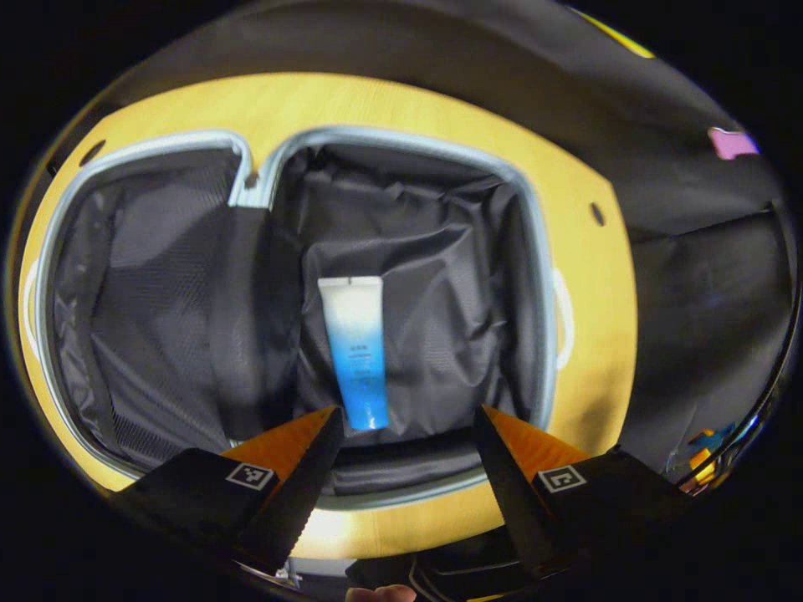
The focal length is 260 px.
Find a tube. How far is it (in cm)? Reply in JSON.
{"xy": [352, 293], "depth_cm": 18.6}
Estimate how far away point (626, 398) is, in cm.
42.3
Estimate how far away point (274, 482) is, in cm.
6.1
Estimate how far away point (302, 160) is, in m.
0.160
